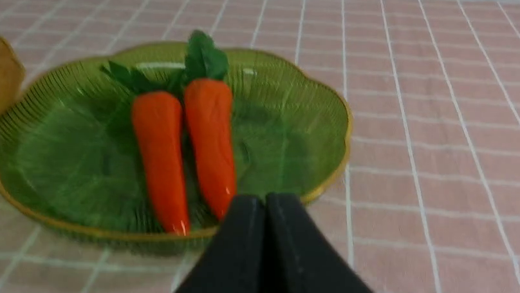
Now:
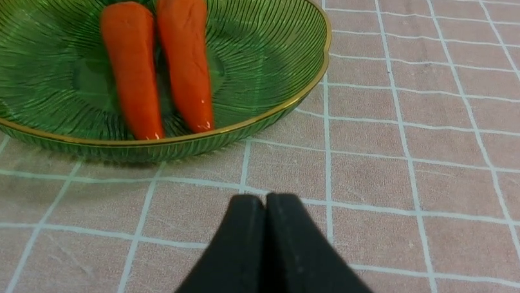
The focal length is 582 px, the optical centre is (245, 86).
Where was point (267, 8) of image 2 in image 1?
[290, 93]
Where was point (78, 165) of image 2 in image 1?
[107, 253]
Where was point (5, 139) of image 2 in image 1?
[37, 227]
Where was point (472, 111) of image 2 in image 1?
[493, 197]
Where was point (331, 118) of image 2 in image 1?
[353, 205]
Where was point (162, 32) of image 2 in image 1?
[188, 120]
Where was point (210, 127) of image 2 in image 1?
hidden
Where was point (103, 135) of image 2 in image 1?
[131, 223]
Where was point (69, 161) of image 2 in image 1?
[97, 248]
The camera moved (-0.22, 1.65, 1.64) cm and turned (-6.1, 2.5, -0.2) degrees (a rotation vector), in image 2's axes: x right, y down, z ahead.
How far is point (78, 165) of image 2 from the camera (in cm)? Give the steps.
Match in image 1: (107, 253)
Lens distortion: small
With the camera's turn undone = (107, 253) rotated by (6.1, -2.5, 0.2) degrees = (83, 189)
Parallax in y = 189 − 165 = 24 px
Pixels from centre = 189 − 86 = 103 px
Depth = (focal length × move down − pixels from centre × move ahead) ÷ parallax = (582 × 1.65 − 103 × 1.64) ÷ 24 = (960.3 − 168.92) ÷ 24 = 791.38 ÷ 24 = 33.0 cm
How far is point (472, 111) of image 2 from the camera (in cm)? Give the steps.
Match in image 1: (493, 197)
Lens distortion: small
With the camera's turn undone = (493, 197) rotated by (6.1, -2.5, 0.2) degrees = (460, 133)
Parallax in y = 133 − 111 = 22 px
Pixels from centre = 133 − 86 = 47 px
Depth = (focal length × move down − pixels from centre × move ahead) ÷ parallax = (582 × 1.65 − 47 × 1.64) ÷ 22 = (960.3 − 77.08) ÷ 22 = 883.22 ÷ 22 = 40.1 cm
